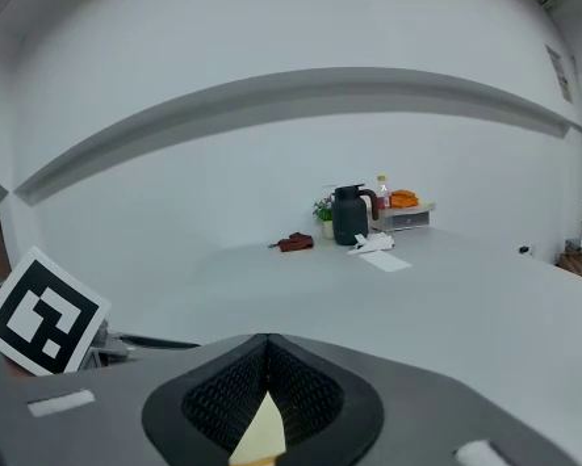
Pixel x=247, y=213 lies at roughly 911 mm from the camera.
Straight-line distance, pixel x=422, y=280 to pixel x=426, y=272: 45 mm.
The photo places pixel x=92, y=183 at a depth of 830 mm.
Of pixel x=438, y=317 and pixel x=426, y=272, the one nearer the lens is pixel x=438, y=317.
